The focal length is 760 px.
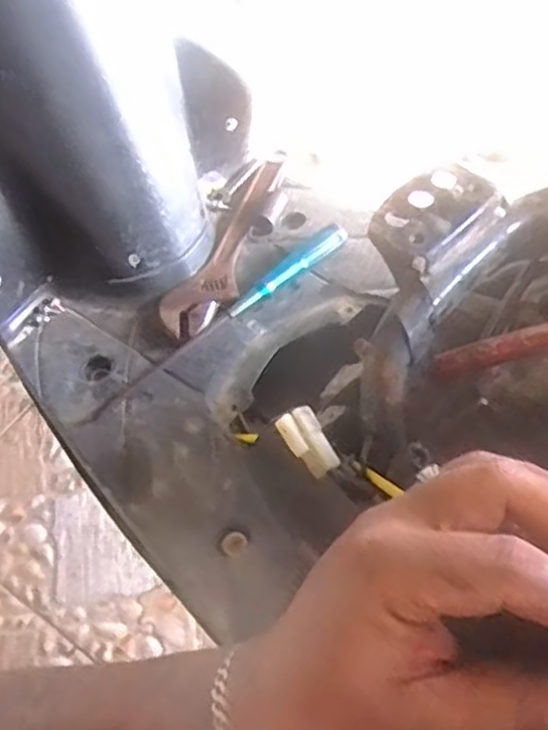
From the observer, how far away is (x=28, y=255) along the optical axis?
739mm

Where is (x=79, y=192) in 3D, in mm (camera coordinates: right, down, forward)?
(-180, -159, 688)

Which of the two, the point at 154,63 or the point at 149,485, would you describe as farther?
the point at 154,63

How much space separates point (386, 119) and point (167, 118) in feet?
1.400

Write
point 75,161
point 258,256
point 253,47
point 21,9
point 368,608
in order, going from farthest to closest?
point 253,47
point 258,256
point 75,161
point 21,9
point 368,608

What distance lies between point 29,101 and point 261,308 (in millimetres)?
273

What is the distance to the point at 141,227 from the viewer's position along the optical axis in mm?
694

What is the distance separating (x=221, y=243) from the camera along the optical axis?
0.774 metres

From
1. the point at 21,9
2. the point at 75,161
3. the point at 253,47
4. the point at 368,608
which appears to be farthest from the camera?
the point at 253,47

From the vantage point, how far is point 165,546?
563 millimetres

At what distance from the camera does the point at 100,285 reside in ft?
2.465

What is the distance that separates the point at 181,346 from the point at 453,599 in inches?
19.92

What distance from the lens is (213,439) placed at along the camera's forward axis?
0.628m

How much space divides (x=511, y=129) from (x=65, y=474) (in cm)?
81.0

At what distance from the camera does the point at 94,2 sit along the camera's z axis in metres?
0.584

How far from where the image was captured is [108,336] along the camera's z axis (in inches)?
28.99

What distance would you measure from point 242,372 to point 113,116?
0.811ft

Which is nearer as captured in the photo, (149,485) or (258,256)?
(149,485)

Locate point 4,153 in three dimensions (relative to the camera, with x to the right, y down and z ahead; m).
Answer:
(-0.233, -0.183, 0.640)

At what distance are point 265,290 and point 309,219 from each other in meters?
0.126

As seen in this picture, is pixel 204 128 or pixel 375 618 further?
pixel 204 128

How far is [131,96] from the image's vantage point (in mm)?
641

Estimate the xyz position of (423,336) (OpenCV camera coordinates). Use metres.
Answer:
(0.076, -0.015, 0.386)
